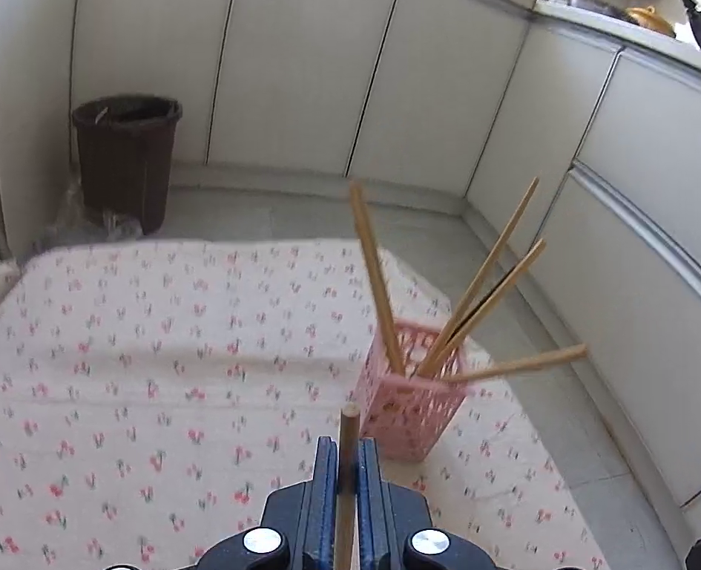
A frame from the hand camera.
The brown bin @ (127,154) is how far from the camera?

85.7 centimetres

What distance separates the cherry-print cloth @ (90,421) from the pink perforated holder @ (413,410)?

27.5 centimetres

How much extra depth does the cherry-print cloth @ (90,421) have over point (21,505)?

8.4 centimetres

